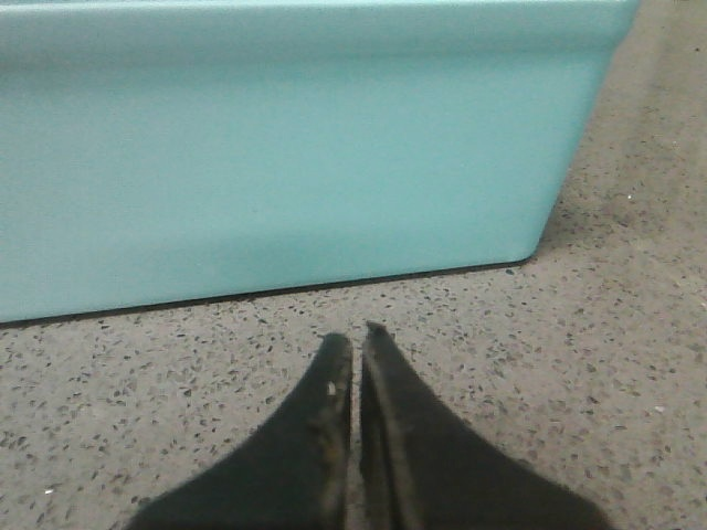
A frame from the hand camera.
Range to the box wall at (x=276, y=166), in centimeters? 16 centimeters
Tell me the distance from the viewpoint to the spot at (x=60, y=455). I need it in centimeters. 15 centimeters
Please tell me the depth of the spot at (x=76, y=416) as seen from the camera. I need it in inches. 6 inches
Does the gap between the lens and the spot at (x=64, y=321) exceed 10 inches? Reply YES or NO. NO
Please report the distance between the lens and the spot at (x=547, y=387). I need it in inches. 7 inches
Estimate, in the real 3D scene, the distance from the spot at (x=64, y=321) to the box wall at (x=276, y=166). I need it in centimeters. 9 centimeters
